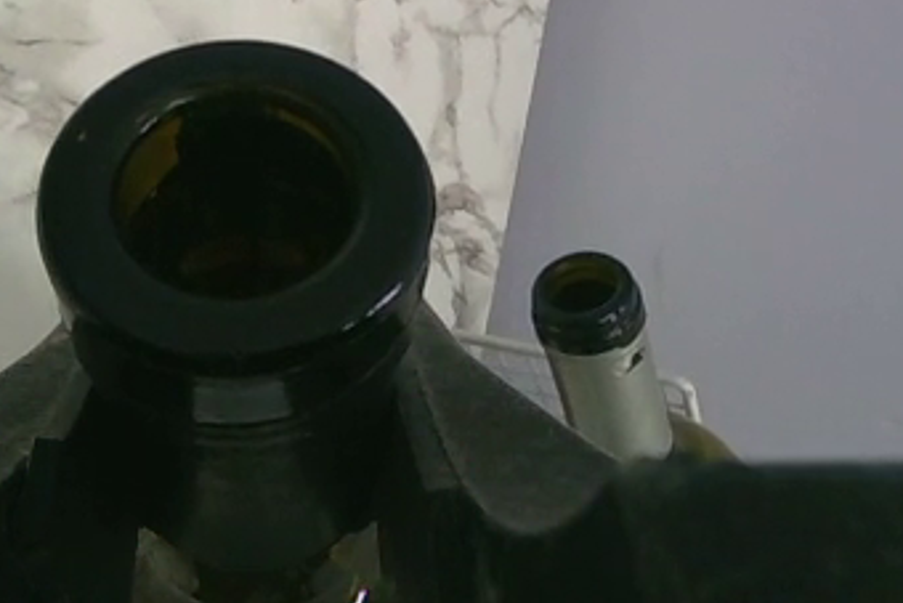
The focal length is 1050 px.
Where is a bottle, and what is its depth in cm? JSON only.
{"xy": [585, 301], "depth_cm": 27.4}
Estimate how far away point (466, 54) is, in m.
0.52
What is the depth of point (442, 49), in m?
0.50
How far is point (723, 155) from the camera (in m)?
0.56
